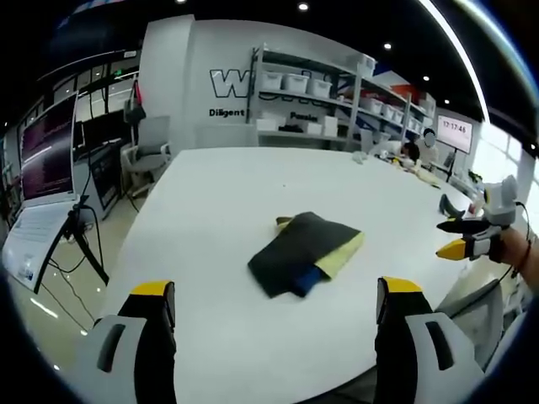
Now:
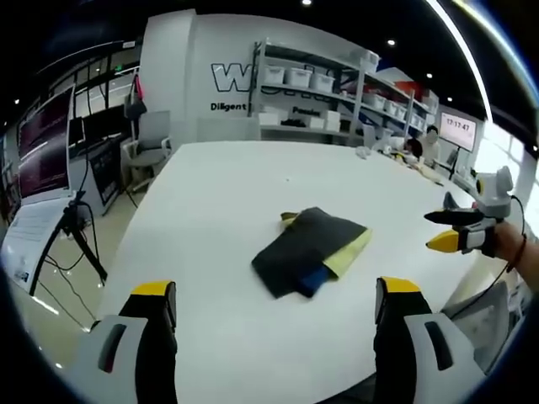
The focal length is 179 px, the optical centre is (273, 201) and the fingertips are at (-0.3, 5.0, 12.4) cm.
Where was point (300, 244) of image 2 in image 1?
[294, 247]
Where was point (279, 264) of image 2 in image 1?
[273, 266]
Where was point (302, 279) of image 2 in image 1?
[296, 280]
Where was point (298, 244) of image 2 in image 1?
[292, 247]
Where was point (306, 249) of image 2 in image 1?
[300, 251]
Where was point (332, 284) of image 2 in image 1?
[324, 284]
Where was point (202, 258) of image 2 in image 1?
[200, 261]
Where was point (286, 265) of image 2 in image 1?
[281, 267]
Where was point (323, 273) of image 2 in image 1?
[316, 274]
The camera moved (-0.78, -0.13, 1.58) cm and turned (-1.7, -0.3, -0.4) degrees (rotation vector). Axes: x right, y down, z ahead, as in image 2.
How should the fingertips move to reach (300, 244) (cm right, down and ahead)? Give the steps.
Same point in image 1: (294, 247)
Lens distortion: small
Without the rotation = (294, 247) rotated by (1.7, 0.3, 0.4) degrees = (294, 242)
Disparity in x = 294 − 300 = -6 px, too small to triangulate
Estimated depth ≈ 30.7 cm
Right of the camera = (x − centre x) × depth / focal length = (300 − 273) × 30.7 / 179 = 4.6 cm
Down from the camera = (y − centre y) × depth / focal length = (244 − 201) × 30.7 / 179 = 7.4 cm
From the fingertips = (right, down, depth) − fingertips = (4.6, 7.4, 30.7) − (-0.3, 5.0, 12.4) = (4.9, 2.4, 18.3) cm
If I closed now, would that point be between the fingertips? no
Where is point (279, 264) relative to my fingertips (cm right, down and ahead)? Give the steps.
Same point in image 1: (273, 266)
Lens distortion: small
Without the rotation = (273, 266) rotated by (1.7, 0.3, 0.4) degrees = (274, 260)
Disparity in x = 274 − 279 = -5 px, too small to triangulate
Estimated depth ≈ 28.3 cm
Right of the camera ≈ 1.0 cm
Down from the camera ≈ 10.4 cm
From the fingertips = (right, down, depth) − fingertips = (1.0, 10.4, 28.3) − (-0.3, 5.0, 12.4) = (1.3, 5.4, 15.9) cm
If I closed now, would that point be between the fingertips? no
